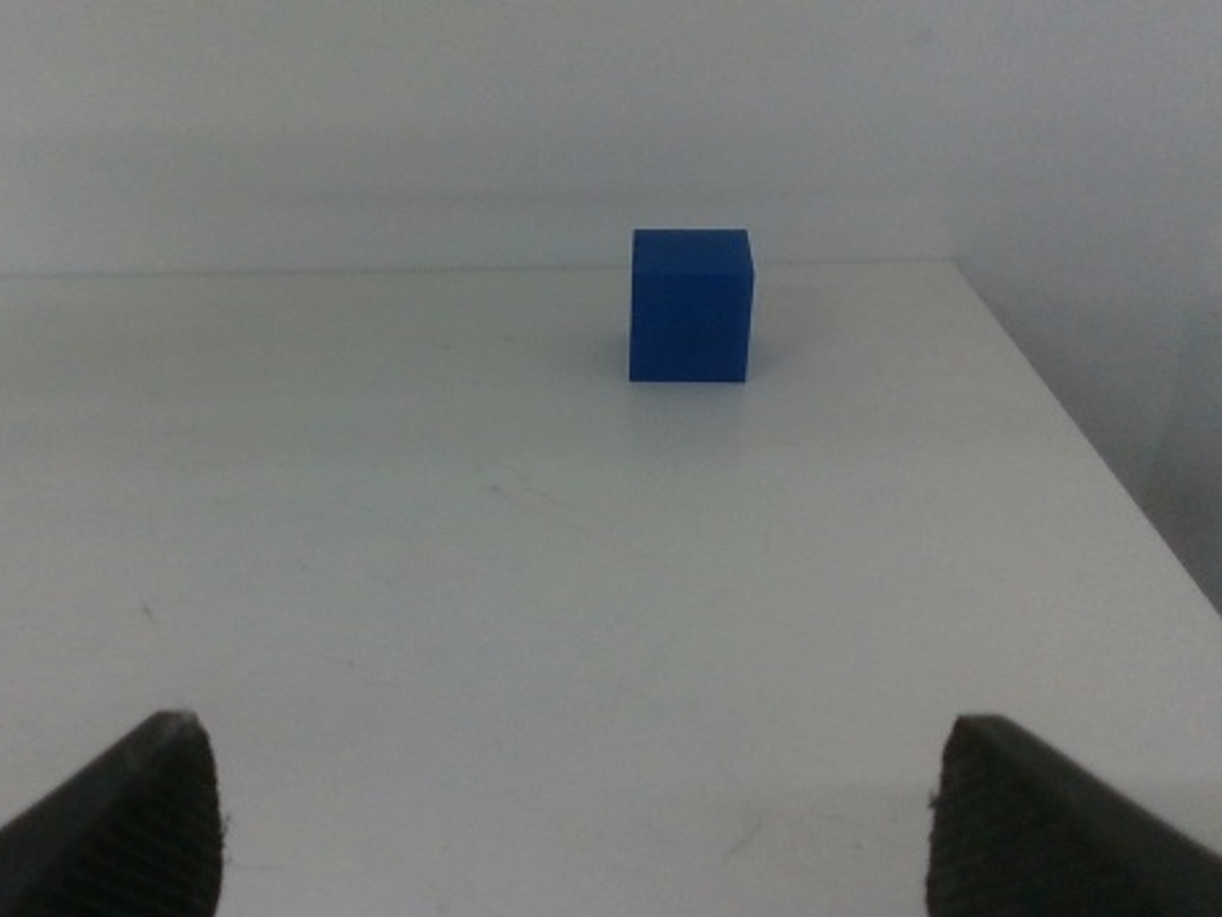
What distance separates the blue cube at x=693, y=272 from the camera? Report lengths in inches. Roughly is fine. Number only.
19
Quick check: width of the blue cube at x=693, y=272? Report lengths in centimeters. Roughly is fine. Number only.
5
